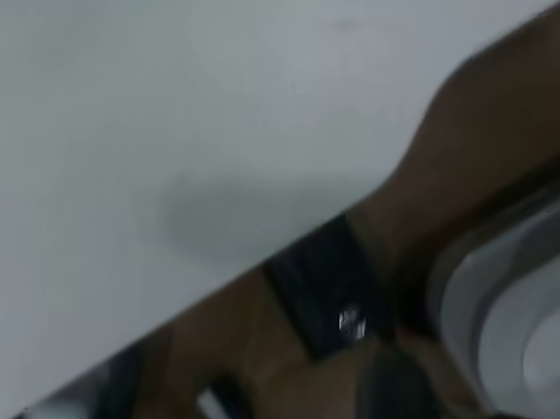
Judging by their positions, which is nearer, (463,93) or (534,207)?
(534,207)

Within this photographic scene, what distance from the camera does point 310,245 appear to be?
0.992 m

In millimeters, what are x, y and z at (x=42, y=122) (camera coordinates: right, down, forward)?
(-97, -36, 382)

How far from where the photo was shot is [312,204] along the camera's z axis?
38.6 centimetres

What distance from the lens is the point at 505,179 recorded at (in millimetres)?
1054

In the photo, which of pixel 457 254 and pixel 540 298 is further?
pixel 457 254

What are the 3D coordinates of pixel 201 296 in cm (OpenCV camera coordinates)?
(-3.2, 3.6, 38.7)

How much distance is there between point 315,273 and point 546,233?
260 mm

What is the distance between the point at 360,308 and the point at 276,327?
0.373 feet

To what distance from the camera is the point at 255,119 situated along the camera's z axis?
0.384 meters

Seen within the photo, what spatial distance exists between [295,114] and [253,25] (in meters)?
0.040

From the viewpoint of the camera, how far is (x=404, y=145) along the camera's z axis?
1.264ft

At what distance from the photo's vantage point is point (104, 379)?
0.985 m

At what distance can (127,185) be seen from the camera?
0.384 m

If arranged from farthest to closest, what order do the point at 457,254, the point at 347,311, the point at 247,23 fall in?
the point at 347,311 → the point at 457,254 → the point at 247,23

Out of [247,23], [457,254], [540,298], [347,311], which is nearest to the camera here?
[247,23]

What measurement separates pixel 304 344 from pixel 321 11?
2.271 ft

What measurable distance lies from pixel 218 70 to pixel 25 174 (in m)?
0.090

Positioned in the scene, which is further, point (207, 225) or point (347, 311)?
point (347, 311)

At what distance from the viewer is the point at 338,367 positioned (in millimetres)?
1080

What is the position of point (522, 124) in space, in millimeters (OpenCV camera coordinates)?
(263, -94, 1047)

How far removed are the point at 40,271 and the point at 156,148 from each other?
70mm

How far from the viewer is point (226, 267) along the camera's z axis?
38.6 centimetres
